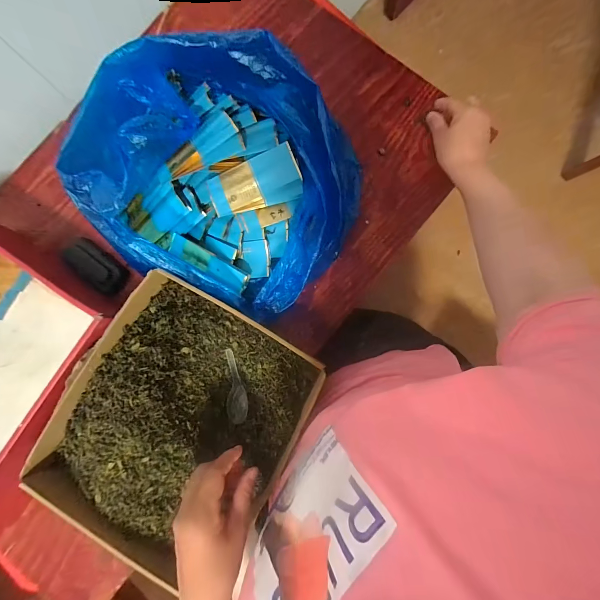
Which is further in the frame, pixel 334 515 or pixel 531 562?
pixel 334 515

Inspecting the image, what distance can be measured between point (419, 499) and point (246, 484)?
21.3cm

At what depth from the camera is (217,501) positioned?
310 mm

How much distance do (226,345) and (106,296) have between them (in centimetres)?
19.2

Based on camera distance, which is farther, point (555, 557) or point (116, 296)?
point (116, 296)

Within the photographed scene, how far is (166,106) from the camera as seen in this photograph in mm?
415

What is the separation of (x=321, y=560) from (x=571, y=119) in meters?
1.43

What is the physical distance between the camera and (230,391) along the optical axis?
1.484ft

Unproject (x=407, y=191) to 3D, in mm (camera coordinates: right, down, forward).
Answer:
(173, -173, 499)

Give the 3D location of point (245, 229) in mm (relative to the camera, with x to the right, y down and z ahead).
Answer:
(-79, -103, 454)

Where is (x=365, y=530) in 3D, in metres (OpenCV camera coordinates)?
(0.043, 0.152, 0.206)

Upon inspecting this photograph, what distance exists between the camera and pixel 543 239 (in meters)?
1.14

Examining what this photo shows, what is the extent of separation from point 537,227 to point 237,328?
1231 millimetres

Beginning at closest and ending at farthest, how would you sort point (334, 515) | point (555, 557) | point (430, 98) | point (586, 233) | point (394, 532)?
point (555, 557) < point (394, 532) < point (334, 515) < point (430, 98) < point (586, 233)

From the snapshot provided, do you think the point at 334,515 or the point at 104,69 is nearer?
the point at 334,515

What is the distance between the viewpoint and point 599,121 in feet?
3.58

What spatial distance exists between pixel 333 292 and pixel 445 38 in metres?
1.17

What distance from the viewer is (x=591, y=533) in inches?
5.31

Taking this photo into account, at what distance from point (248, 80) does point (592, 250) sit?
117.5cm

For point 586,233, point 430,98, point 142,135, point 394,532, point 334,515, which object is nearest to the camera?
point 394,532

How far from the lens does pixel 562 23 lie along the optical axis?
109.3 centimetres

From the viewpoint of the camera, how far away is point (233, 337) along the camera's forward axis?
16.97 inches

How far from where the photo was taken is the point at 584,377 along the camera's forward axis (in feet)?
0.59
